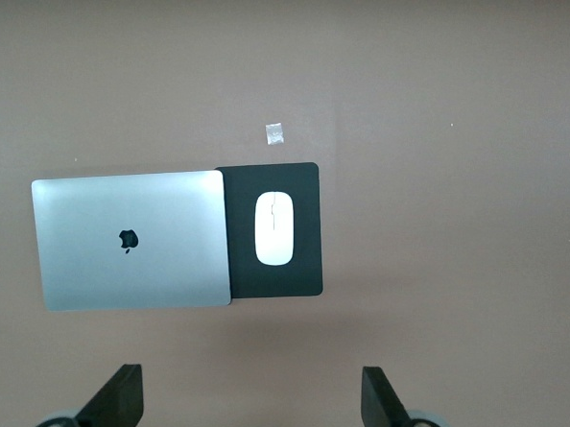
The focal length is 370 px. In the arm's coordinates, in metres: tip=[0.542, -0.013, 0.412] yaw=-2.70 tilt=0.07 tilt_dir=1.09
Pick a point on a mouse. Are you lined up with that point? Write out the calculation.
Mouse: at (274, 225)
Going straight down, the gripper lands at: (284, 239)
Gap right in the picture ≈ -0.015 m
Gap up in the picture ≈ 0.022 m
Picture right, in the arm's axes = (cos(yaw), sin(yaw)) = (cos(-2.70), sin(-2.70)) = (-0.904, -0.427)
Picture up, in the arm's axes = (-sin(yaw), cos(yaw)) = (0.427, -0.904)
Move = gap right × picture right + gap up × picture up = -0.015 × (-0.904, -0.427) + 0.022 × (0.427, -0.904) = (0.023, -0.013) m
Goal = tip + move = (0.542, -0.013) + (0.023, -0.013) = (0.565, -0.026) m
Length of the move = √(0.023² + (-0.013)²) = 0.026 m
Lined up (within 0.02 m)? 0.026 ≥ 0.02, so no
